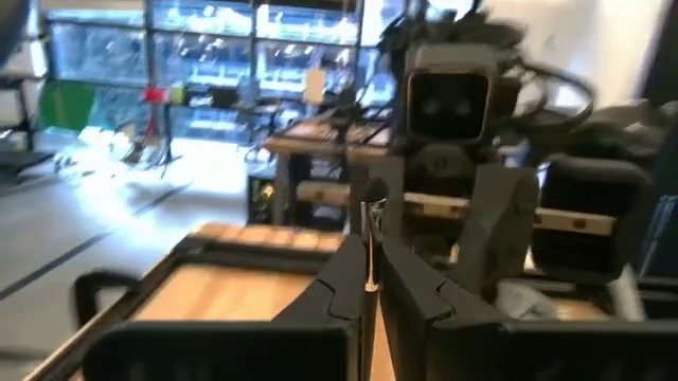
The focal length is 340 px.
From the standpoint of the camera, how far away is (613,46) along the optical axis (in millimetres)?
3144

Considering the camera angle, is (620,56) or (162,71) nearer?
(620,56)

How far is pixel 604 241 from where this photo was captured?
0.173 m

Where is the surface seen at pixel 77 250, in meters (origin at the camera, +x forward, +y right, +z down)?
(2.142, -1.661, 0.357)

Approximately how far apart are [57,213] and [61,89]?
2259mm

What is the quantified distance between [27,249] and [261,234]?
229.1cm

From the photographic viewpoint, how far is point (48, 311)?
162.8 cm

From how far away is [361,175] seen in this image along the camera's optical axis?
19.0cm

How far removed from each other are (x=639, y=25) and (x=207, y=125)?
168.47 inches

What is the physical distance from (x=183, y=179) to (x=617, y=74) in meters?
4.286

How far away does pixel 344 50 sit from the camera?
3957mm

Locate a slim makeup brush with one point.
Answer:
[370, 229]

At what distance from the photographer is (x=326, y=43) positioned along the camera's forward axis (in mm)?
3944

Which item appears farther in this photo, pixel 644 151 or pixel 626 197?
pixel 644 151

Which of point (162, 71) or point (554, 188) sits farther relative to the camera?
point (162, 71)

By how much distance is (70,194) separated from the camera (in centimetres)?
295.3

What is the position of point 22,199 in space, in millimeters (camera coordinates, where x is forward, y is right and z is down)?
(2781, -2607, 47)

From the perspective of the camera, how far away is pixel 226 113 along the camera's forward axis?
143.71 inches
